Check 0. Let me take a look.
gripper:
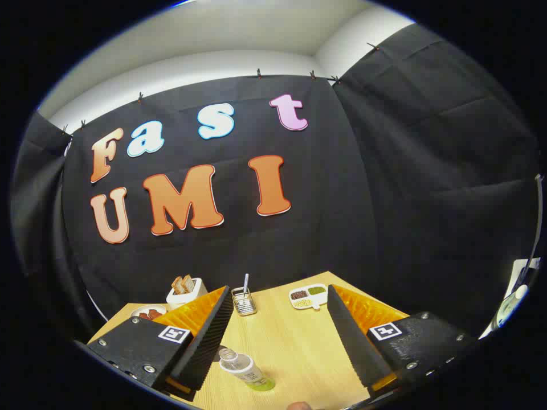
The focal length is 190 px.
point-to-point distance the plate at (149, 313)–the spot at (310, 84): 170.3 cm.
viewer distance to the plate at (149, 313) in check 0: 52.6 cm.
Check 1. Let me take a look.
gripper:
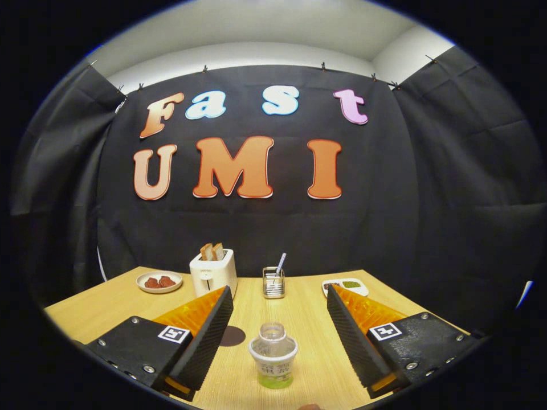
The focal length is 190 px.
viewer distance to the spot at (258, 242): 76.2 cm.
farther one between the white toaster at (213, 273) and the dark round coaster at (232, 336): The white toaster.
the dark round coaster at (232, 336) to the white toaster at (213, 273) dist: 20.9 cm.
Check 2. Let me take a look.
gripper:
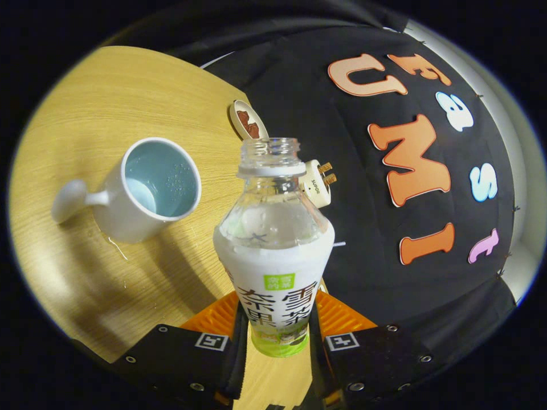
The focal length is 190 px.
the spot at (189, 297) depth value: 21.2 cm.
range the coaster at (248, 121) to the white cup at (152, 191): 49.6 cm.
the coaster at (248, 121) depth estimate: 58.0 cm.
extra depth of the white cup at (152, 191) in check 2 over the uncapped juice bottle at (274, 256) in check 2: 13.0 cm.
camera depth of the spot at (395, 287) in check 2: 64.6 cm.
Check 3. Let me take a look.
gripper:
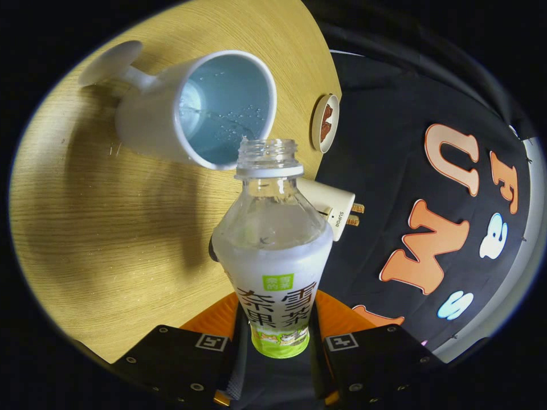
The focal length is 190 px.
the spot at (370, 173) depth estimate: 60.2 cm.
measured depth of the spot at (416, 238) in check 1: 76.0 cm.
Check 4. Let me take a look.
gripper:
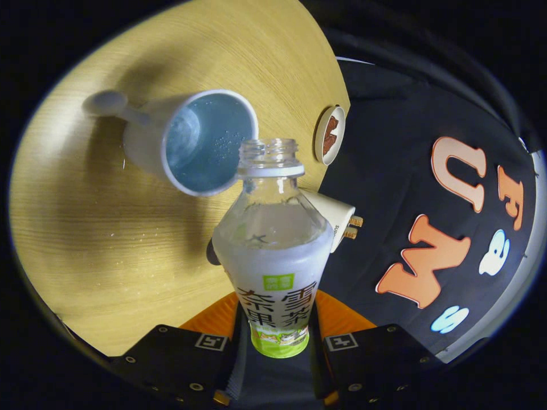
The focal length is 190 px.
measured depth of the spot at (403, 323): 44.7 cm.
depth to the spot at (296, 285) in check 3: 7.7 cm.
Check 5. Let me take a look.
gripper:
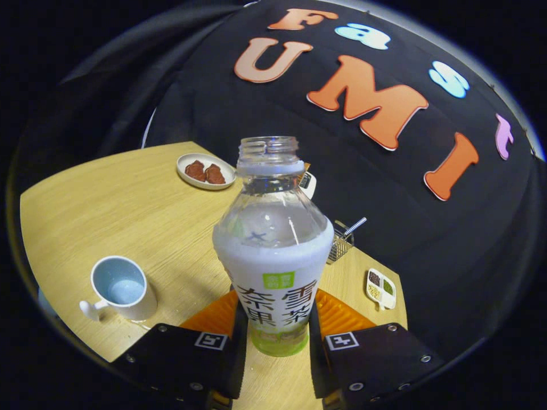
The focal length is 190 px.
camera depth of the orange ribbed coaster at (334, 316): 9.2 cm.
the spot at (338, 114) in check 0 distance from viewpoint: 99.0 cm.
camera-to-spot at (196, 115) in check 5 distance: 74.6 cm.
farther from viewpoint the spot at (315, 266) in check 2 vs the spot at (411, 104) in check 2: The spot at (411, 104) in check 2.
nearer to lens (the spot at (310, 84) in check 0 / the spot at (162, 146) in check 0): The spot at (162, 146) in check 0.
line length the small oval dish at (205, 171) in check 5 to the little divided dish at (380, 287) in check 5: 72.5 cm.
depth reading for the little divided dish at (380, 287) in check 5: 46.6 cm.
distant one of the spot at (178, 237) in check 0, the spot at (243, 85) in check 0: The spot at (243, 85) in check 0.
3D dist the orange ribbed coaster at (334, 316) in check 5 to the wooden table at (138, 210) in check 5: 43.4 cm.
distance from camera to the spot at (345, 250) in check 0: 87.4 cm.
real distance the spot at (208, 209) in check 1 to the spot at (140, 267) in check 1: 52.0 cm.
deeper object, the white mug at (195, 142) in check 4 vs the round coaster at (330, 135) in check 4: The round coaster.
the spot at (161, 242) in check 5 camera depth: 32.2 cm.
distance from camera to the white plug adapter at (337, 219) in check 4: 40.5 cm.
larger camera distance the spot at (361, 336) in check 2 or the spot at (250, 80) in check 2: The spot at (250, 80) in check 2.
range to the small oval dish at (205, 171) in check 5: 59.2 cm.
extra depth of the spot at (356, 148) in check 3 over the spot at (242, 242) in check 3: 55.4 cm.
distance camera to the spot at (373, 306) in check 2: 69.9 cm.
